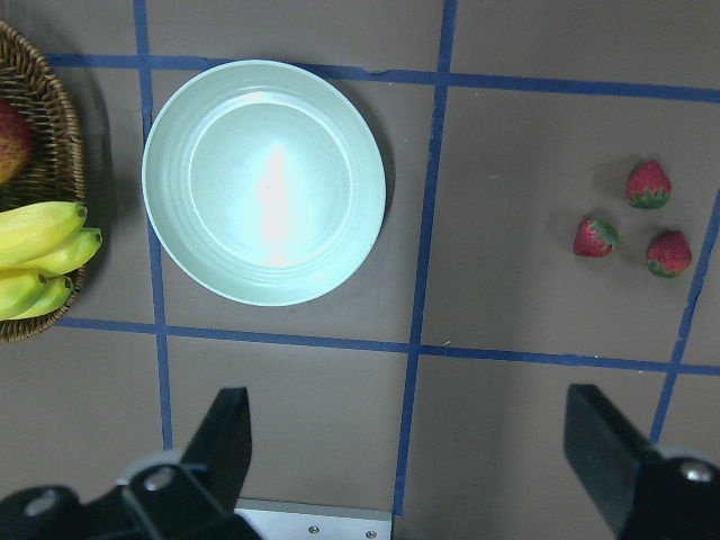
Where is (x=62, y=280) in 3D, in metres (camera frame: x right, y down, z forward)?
(-0.243, 0.010, 0.416)

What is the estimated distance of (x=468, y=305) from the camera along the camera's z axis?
468mm

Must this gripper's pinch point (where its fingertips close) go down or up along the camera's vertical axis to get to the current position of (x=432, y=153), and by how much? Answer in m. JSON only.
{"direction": "up", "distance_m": 0.132}

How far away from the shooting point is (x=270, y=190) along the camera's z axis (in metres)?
0.44

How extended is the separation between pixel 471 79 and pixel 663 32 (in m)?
0.14

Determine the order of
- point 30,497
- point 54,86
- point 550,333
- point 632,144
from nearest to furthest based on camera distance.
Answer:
point 30,497 < point 54,86 < point 632,144 < point 550,333

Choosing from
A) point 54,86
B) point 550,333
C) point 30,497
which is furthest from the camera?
point 550,333

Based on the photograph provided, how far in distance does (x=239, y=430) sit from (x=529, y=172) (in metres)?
0.36

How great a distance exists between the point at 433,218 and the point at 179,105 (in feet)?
0.72

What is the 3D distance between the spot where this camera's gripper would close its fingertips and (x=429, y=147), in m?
0.30

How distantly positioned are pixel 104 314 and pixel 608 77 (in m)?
0.48

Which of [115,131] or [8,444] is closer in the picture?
[115,131]

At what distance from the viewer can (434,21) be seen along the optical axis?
0.40m

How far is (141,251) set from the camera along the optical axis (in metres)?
0.47

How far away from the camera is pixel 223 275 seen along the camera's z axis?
17.71 inches

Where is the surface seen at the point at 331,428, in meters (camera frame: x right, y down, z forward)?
(-0.037, 0.157, 0.516)

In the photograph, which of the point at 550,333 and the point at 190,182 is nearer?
the point at 190,182

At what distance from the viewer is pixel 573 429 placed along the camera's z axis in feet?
0.46

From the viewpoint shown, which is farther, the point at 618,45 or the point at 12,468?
the point at 12,468

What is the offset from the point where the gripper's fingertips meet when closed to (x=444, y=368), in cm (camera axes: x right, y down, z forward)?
(5.9, 5.4, 33.0)

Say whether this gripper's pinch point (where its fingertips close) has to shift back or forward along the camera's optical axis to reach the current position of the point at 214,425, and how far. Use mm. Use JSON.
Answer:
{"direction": "back", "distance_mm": 39}

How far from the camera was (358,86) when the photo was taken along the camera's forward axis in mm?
413

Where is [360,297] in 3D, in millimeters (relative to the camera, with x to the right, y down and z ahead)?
(-8, 26, 470)

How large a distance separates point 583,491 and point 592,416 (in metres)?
0.47

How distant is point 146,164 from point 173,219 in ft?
0.16

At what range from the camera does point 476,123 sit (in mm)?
418

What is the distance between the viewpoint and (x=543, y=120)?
0.42 metres
